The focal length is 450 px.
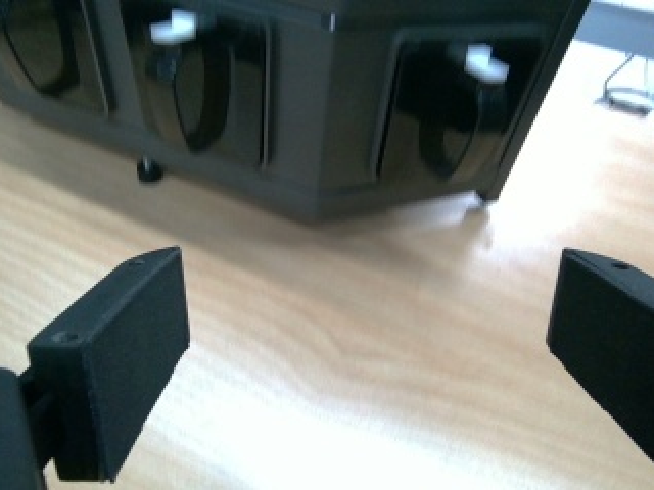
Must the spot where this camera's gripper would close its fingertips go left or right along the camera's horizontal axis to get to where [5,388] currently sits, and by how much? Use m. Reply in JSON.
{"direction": "left", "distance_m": 0.052}

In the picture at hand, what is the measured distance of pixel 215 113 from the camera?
0.23 meters

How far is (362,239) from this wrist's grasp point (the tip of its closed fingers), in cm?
17.1

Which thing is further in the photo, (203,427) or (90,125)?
(90,125)

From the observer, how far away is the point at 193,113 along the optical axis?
0.717 feet

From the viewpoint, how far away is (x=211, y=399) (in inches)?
8.04

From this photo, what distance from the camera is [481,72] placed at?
199mm

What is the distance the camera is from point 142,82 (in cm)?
24.2

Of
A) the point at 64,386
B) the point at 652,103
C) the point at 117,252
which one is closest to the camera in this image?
the point at 64,386

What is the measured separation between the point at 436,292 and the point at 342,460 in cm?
11.0

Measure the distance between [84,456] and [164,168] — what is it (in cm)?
27.0

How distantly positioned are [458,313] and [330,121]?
128 millimetres

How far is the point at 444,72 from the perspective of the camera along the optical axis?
0.678ft

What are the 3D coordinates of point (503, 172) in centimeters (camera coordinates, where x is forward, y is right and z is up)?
(29.1, 11.6, 4.8)

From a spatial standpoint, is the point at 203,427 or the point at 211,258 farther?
the point at 211,258

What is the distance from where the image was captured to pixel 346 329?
0.24 m

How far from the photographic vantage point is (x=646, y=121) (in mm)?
430

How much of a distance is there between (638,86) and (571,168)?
2081 mm

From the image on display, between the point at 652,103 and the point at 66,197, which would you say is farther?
the point at 652,103

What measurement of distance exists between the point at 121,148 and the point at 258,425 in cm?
20.2

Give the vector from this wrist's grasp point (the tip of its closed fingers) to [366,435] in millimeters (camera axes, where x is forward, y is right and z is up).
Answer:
(87, 9, -80)

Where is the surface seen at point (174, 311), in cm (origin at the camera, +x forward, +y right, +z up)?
(9.3, -3.2, -1.4)

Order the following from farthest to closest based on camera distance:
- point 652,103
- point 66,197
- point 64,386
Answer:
point 652,103 > point 66,197 > point 64,386

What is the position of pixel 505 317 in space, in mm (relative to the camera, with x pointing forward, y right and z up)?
(252, 102, -41)

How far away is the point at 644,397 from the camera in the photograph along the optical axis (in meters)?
0.07

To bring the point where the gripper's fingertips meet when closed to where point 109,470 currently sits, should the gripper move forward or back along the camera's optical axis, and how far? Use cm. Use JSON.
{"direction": "back", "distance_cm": 4.4}

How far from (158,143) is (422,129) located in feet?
0.52
